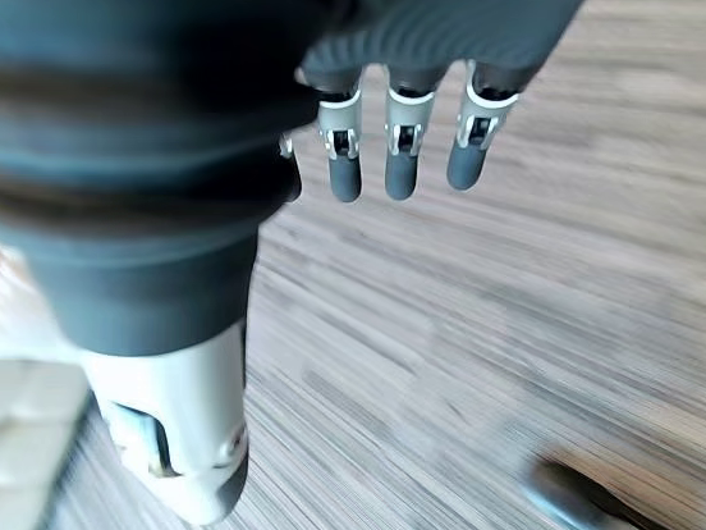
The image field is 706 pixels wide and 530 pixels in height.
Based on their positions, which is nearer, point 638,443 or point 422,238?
point 638,443

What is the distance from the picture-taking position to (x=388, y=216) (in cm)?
76.3

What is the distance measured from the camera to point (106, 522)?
97.0 cm

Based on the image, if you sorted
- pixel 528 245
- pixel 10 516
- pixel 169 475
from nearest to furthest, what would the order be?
pixel 169 475
pixel 528 245
pixel 10 516

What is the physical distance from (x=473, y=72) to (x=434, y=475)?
636 millimetres

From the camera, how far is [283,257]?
88.0cm

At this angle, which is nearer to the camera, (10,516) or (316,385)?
(316,385)

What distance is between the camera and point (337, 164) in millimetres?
174

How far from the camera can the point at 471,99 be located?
4.88 inches

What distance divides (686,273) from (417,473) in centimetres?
45.1

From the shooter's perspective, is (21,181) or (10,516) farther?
(10,516)

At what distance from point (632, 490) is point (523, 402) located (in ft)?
0.483

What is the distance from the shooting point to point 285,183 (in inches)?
2.64

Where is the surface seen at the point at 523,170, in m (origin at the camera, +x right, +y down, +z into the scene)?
(0.264, -0.146, 0.653)

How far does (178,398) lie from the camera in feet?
0.208

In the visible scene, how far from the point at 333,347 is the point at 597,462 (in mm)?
427

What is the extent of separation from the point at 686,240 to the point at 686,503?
310mm

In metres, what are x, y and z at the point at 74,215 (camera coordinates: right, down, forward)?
(-0.033, -0.006, 0.046)

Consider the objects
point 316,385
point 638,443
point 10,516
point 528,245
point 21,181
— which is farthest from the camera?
point 10,516

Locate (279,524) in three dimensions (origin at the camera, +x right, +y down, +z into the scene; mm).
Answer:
(-137, 484, 737)

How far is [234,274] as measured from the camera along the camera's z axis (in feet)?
0.195

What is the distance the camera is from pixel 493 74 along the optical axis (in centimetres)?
10.2

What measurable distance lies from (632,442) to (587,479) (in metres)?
0.071
